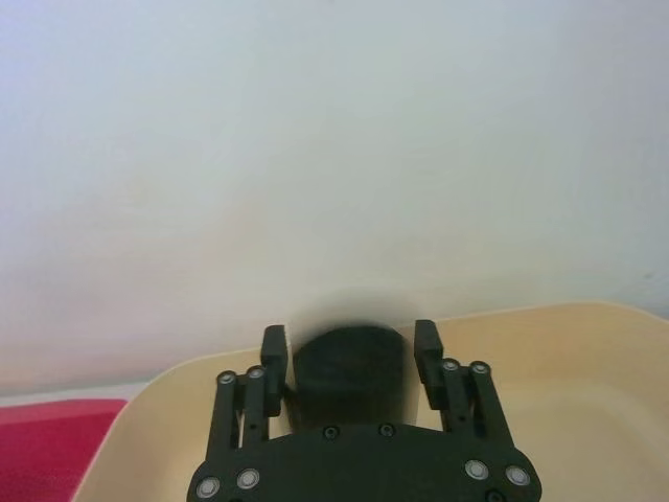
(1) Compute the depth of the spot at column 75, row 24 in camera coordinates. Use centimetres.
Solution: 24.8
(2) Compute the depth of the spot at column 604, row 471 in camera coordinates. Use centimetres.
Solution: 25.3
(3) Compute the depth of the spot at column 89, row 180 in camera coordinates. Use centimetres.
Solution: 30.2
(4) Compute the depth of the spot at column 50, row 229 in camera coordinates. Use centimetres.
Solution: 32.4
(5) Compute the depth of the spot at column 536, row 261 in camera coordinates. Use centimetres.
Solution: 34.6
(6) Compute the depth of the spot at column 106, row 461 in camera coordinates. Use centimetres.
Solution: 24.2
